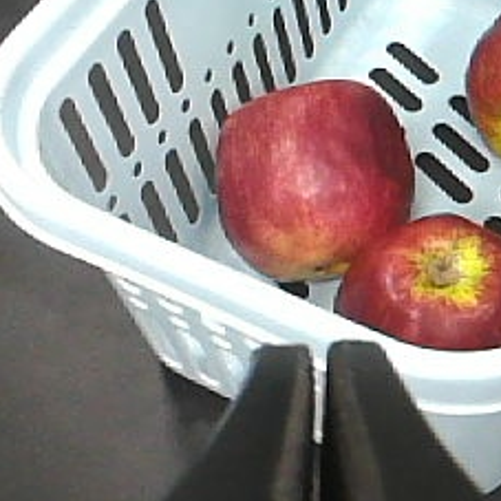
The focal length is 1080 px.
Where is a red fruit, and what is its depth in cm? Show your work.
Pixel: (312, 153)
Edge pixels: (218, 198), (411, 163)
Span in pixels = √((411 - 218)² + (198 - 163)²) = 196 px
Real span ≈ 7.4 cm
Distance from the camera = focal length × real span / span in pixels = 1080 × 7.4 / 196 = 40.8 cm
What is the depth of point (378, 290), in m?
0.364
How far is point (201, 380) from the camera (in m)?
0.402
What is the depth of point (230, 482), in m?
0.086
